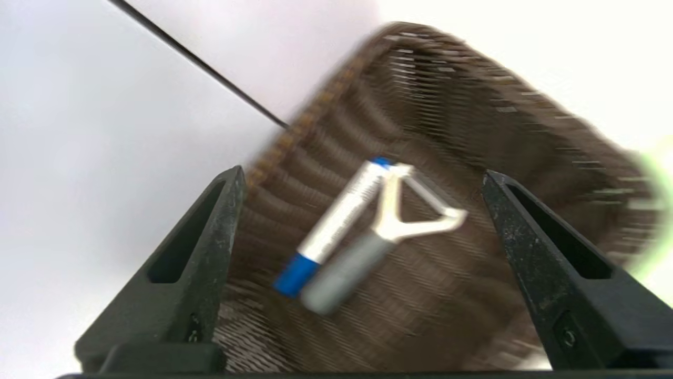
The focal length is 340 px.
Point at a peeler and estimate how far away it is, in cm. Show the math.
Location: (337, 279)
Edges: (328, 313), (434, 185)
Span in the image = √((434 − 328)² + (313 − 185)²) = 166 px
True span ≈ 14.0 cm
Depth = focal length × true span / span in the image = 340 × 14.0 / 166 = 28.7 cm
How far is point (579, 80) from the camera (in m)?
0.275
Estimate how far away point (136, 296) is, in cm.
7.2
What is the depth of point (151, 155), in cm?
21.4
